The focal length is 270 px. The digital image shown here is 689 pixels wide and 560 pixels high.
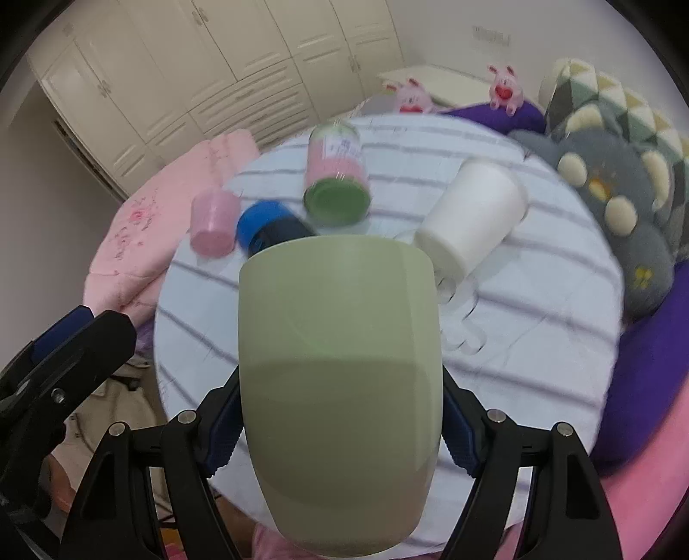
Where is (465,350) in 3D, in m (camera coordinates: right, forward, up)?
(0.090, 0.173, -0.040)

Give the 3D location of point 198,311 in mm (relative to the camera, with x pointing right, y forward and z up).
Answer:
(-160, 272, -19)

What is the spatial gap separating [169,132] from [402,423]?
2.079 meters

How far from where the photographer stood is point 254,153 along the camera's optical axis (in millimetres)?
1029

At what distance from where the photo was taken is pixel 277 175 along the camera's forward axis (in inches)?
14.17

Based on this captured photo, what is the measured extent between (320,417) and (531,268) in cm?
21.2

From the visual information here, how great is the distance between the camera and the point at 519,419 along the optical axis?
0.441 ft

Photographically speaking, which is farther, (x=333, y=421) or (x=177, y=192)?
(x=177, y=192)

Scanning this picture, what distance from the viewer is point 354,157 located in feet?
0.797

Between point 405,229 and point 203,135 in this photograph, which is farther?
point 203,135

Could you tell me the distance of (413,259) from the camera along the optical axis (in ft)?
0.266

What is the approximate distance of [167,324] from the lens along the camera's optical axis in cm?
28.3

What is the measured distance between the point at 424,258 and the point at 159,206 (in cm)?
115.1

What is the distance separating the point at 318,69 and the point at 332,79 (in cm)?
13.4

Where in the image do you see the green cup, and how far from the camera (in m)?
(340, 379), 0.067 m

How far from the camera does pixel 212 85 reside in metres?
1.179

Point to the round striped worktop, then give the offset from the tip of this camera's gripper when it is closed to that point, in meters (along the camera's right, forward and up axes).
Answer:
[538,345], offset (0.146, 0.024, 0.000)

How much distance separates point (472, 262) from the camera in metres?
0.171
